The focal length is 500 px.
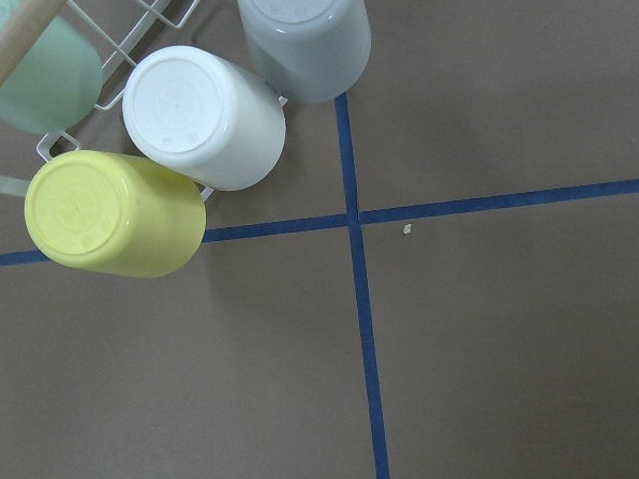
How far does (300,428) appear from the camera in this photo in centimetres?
37.8

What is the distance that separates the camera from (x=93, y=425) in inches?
15.57

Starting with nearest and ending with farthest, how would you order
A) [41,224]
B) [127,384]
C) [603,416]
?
[41,224], [603,416], [127,384]

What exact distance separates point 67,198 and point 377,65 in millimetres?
245

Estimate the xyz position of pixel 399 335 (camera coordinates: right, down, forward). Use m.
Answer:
(0.060, 0.072, 0.372)

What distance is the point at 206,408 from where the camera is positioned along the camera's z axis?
15.20 inches

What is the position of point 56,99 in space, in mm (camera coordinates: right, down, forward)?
(-157, -84, 296)

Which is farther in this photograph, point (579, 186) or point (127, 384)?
point (127, 384)

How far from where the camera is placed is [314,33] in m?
0.239

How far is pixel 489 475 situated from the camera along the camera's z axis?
0.363 meters

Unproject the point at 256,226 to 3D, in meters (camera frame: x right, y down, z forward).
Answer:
(-0.048, -0.010, 0.386)

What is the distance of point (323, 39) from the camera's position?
244 mm

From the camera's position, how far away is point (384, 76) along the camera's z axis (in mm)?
378

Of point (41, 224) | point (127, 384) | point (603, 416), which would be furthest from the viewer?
point (127, 384)

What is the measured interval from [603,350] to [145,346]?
342mm

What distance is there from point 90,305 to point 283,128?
0.222 m

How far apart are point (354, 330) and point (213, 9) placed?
27.3cm

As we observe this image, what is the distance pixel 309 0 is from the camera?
0.232 meters

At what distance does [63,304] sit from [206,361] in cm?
12.6

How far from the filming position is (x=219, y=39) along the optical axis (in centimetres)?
39.0

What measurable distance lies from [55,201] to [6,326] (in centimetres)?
23.2

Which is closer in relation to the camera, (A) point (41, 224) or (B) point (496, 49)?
(A) point (41, 224)
